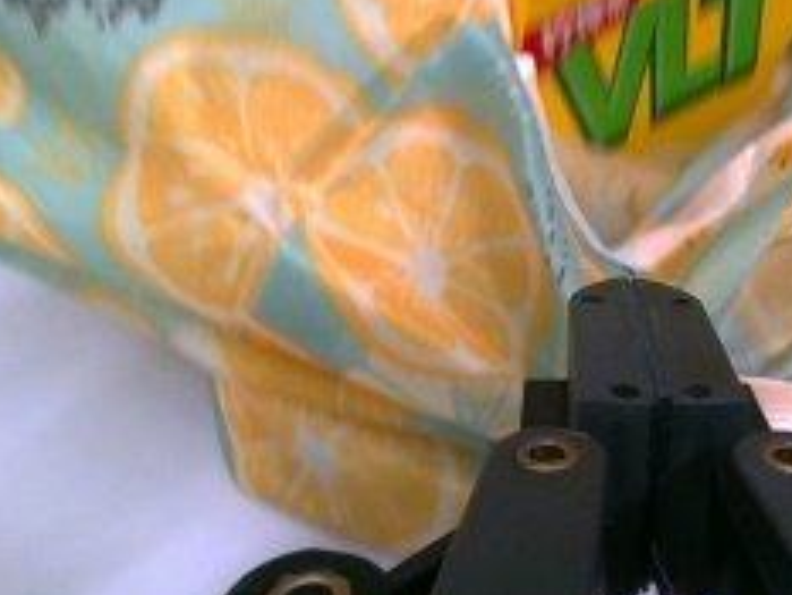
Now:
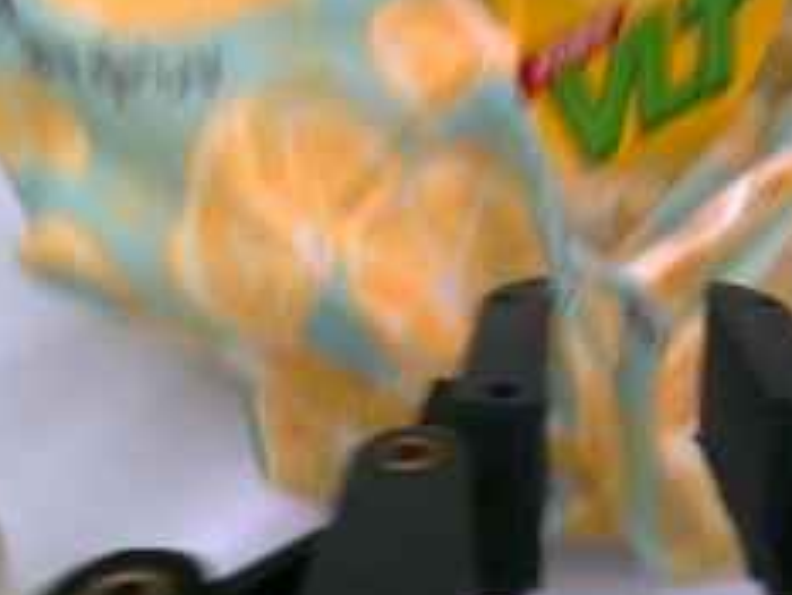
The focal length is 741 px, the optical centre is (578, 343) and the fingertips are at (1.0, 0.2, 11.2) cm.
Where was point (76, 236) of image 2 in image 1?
[8, 191]
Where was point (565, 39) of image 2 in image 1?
[573, 13]
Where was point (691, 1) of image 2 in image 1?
out of view
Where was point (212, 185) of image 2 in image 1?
[155, 138]
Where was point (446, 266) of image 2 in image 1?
[422, 243]
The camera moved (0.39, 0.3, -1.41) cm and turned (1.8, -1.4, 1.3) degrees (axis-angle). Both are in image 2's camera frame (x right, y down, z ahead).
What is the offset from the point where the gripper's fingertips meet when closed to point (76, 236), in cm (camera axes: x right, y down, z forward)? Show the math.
In image 1: (8, 191)
Lens distortion: small
Without the rotation = (8, 191) rotated by (-1.8, 1.4, -1.3) degrees = (36, 230)
Disparity in x = 36 − 76 = -40 px
Pixels from centre = 36 − 578 = -542 px
Depth = (focal length × move right − pixels from centre × move ahead) / disparity = (741 × 0.39 − (-542) × (-1.41)) / (-40) = (288.99 − 764.22) / (-40) = -475.23 / (-40) = 11.9 cm
Right of the camera = (x − centre x) × depth / focal length = (76 − 578) × 11.9 / 741 = -8.1 cm
Down from the camera = (y − centre y) × depth / focal length = (236 − 343) × 11.9 / 741 = -1.7 cm
Offset = (right, down, depth) − fingertips = (-8.1, -1.7, 11.9) − (1.0, 0.2, 11.2) = (-9.1, -1.9, 0.7) cm
Is that point where the fingertips would close? no
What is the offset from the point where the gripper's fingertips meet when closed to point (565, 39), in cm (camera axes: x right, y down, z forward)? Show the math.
In image 1: (573, 13)
Lens distortion: small
Without the rotation = (573, 13) rotated by (-1.8, 1.4, -1.3) degrees = (584, 41)
Disparity in x = 584 − 565 = 19 px
Pixels from centre = 584 − 578 = 6 px
Depth = (focal length × move right − pixels from centre × move ahead) / disparity = (741 × 0.39 − 6 × (-1.41)) / 19 = (288.99 − (-8.46)) / 19 = 297.45 / 19 = 15.7 cm
Right of the camera = (x − centre x) × depth / focal length = (565 − 578) × 15.7 / 741 = -0.3 cm
Down from the camera = (y − centre y) × depth / focal length = (39 − 343) × 15.7 / 741 = -6.4 cm
Offset = (right, down, depth) − fingertips = (-0.3, -6.4, 15.7) − (1.0, 0.2, 11.2) = (-1.3, -6.6, 4.5) cm
Is that point where the fingertips would close? no
